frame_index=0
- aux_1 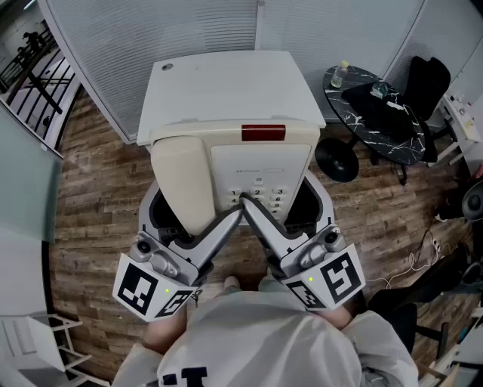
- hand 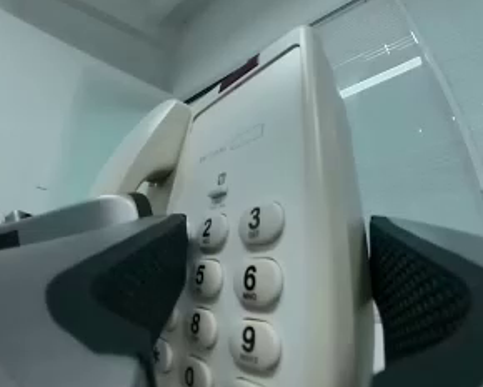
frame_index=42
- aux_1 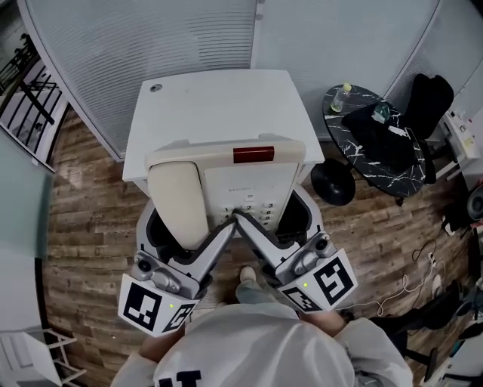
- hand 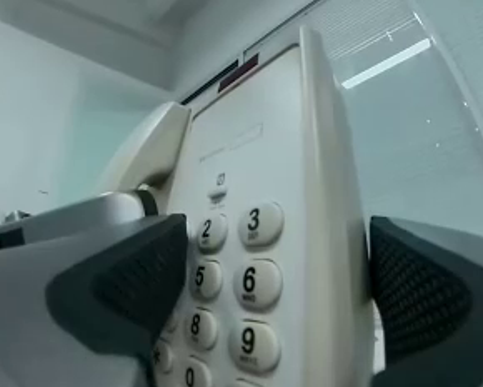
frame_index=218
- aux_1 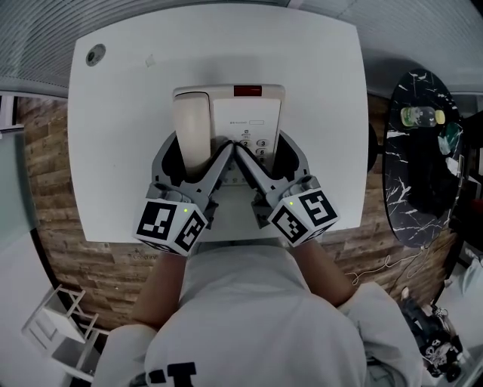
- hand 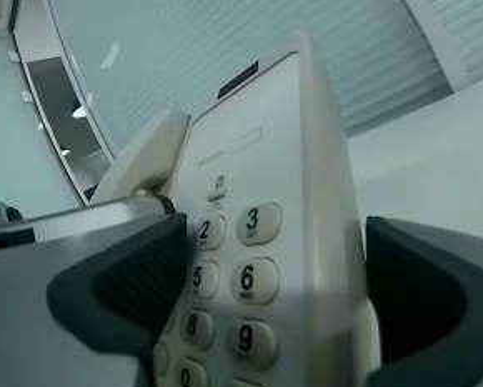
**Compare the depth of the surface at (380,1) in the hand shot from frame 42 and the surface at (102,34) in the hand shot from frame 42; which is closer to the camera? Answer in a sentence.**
Between the surface at (380,1) in the hand shot from frame 42 and the surface at (102,34) in the hand shot from frame 42, the lens is nearest to the surface at (380,1) in the hand shot from frame 42.

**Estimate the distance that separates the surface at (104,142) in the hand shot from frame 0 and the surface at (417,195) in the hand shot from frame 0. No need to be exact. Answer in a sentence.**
The Euclidean distance from the surface at (104,142) in the hand shot from frame 0 to the surface at (417,195) in the hand shot from frame 0 measures 2.1 m.

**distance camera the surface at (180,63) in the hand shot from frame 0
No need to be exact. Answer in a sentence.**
In camera coordinates, the surface at (180,63) in the hand shot from frame 0 has a depth of 2.4 m.

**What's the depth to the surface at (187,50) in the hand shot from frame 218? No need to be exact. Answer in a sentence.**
The depth of the surface at (187,50) in the hand shot from frame 218 is 0.5 m.

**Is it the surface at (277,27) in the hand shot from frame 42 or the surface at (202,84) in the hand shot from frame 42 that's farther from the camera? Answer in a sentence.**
Of the surface at (277,27) in the hand shot from frame 42 and the surface at (202,84) in the hand shot from frame 42, the camera is farther from the surface at (202,84) in the hand shot from frame 42.

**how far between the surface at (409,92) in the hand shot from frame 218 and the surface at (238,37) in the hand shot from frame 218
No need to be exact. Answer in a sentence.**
distance from the surface at (409,92) in the hand shot from frame 218 to the surface at (238,37) in the hand shot from frame 218 is roughly 0.4 m

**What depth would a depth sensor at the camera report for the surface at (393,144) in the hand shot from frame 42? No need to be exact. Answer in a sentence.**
The surface at (393,144) in the hand shot from frame 42 appears at a camera distance of 0.8 m.

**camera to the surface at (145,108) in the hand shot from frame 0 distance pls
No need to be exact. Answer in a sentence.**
The distance between the lens and the surface at (145,108) in the hand shot from frame 0 is 2.1 m.

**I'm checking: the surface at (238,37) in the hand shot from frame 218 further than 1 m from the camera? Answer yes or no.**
no

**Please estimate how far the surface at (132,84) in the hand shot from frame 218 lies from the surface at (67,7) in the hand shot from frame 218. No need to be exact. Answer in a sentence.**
Going straight from the surface at (132,84) in the hand shot from frame 218 to the surface at (67,7) in the hand shot from frame 218 covers 0.5 m.

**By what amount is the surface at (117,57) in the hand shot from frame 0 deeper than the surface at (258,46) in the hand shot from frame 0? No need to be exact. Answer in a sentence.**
Subtracting the depth of the surface at (258,46) in the hand shot from frame 0 from that of the surface at (117,57) in the hand shot from frame 0 gives 0.5 m.

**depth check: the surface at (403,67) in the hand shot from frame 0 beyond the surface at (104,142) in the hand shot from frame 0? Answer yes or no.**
no

